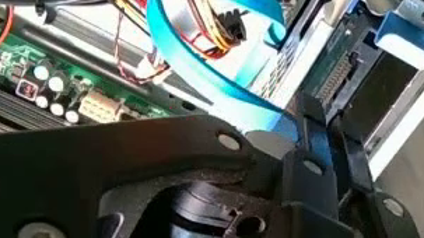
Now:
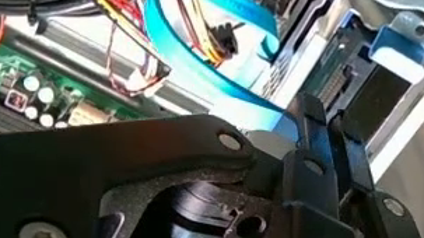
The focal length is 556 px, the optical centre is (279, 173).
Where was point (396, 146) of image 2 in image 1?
[403, 133]
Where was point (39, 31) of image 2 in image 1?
[48, 20]
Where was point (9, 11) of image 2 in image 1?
[17, 1]
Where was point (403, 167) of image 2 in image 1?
[412, 153]
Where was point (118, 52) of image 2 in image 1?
[126, 40]
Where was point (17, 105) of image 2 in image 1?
[28, 94]
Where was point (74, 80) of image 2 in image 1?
[84, 69]
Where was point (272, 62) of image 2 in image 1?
[279, 48]
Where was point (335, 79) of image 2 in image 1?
[340, 66]
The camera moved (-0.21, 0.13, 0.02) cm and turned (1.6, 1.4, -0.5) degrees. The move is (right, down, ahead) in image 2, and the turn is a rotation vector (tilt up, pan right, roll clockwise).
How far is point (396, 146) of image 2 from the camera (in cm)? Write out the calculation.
Same point in image 1: (403, 133)
Lens distortion: small
With the camera's turn undone = (403, 133) rotated by (-1.6, -1.4, 0.5) degrees = (389, 150)
Disparity in x = 389 - 396 = -7 px, too small to triangulate
Estimated depth ≈ 18.1 cm
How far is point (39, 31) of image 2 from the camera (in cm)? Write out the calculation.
Same point in image 1: (48, 20)
Lens distortion: small
With the camera's turn undone = (48, 20) rotated by (-1.6, -1.4, 0.5) degrees = (35, 33)
Disparity in x = 35 - 39 = -4 px, too small to triangulate
Estimated depth ≈ 30.6 cm
